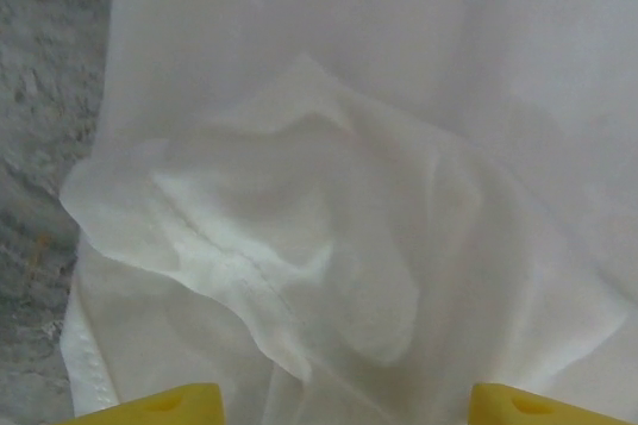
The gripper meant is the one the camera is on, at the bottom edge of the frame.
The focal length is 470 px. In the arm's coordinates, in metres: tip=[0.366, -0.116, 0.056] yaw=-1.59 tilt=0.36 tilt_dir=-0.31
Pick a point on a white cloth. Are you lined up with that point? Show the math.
White cloth: pixel (307, 250)
Spot straight below the gripper: (332, 354)
Error right in the picture ≈ -0.007 m
Error up in the picture ≈ 0.028 m
Picture right, in the arm's axes = (cos(yaw), sin(yaw)) = (cos(-1.59), sin(-1.59)) = (-0.019, -1.000)
Picture up, in the arm's axes = (-sin(yaw), cos(yaw)) = (1.000, -0.019)
Move = error right * picture right + error up * picture up = -0.007 * (-0.019, -1.000) + 0.028 * (1.000, -0.019) = (0.028, 0.006) m
Target = tip + move = (0.366, -0.116) + (0.028, 0.006) = (0.394, -0.110) m
Length of the move = sqrt(0.028^2 + 0.006^2) = 0.029 m
Lined up (within 0.02 m)? 0.029 >= 0.02, so no
